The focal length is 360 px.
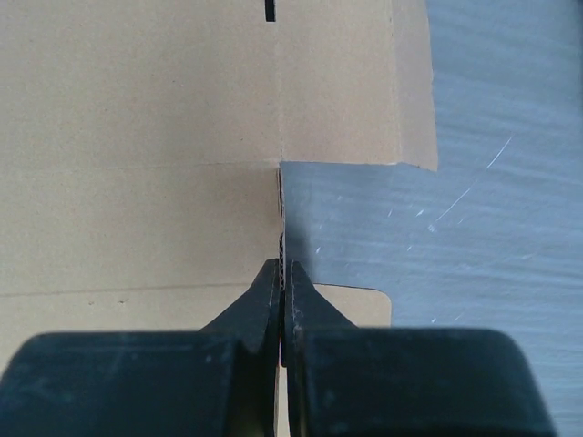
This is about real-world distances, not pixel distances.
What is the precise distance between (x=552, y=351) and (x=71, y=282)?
41.4 cm

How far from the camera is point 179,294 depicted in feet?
0.689

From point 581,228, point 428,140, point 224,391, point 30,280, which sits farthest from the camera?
point 581,228

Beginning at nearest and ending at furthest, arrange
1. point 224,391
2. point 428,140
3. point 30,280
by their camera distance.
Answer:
point 224,391 < point 30,280 < point 428,140

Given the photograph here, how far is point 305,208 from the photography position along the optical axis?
0.847 ft

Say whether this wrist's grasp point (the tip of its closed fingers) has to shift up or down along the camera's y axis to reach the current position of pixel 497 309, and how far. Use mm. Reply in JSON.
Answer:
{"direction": "down", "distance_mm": 60}

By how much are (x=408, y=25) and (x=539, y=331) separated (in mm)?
297

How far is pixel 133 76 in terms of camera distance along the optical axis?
202 millimetres

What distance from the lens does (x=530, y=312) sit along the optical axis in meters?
0.326

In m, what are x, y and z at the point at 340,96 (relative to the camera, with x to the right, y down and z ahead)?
(0.036, -0.086, 0.243)

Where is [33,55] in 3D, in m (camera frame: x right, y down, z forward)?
(-0.139, -0.092, 0.194)

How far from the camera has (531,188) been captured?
0.298 m

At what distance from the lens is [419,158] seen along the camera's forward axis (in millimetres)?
270

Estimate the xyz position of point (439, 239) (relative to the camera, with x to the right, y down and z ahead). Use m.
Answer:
(0.124, 0.014, 0.288)

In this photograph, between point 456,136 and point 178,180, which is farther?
point 456,136

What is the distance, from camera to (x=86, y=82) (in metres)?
0.199

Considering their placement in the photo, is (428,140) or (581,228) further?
(581,228)

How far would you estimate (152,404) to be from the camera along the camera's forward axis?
0.100ft

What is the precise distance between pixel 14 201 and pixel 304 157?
0.571ft

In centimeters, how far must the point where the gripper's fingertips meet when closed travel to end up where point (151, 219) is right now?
9.7

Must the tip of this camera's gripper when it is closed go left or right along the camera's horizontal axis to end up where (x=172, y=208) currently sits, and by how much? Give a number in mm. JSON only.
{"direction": "left", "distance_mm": 64}

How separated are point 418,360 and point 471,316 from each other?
12.74 inches

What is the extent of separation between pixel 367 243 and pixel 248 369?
0.237 metres

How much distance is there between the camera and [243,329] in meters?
0.079

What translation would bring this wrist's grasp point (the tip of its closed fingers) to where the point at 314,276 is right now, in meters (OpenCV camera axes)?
(0.023, 0.023, 0.121)

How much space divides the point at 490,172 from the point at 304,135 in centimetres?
16.0

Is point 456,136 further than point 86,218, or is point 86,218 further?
point 456,136
